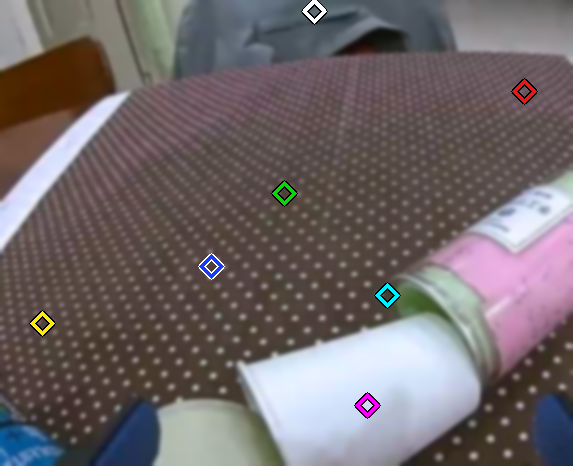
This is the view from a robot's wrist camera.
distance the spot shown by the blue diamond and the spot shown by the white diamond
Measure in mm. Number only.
634
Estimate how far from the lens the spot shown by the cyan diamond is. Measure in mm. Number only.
273
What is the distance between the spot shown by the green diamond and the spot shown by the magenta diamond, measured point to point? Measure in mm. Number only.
232
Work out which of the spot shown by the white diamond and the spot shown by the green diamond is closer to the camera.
spot shown by the green diamond
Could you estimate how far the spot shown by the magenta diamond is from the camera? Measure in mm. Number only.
166
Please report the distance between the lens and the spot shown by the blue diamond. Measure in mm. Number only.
329
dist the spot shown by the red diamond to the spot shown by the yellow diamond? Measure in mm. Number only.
508
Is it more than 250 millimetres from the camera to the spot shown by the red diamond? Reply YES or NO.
YES
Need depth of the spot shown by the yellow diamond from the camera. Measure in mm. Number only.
325
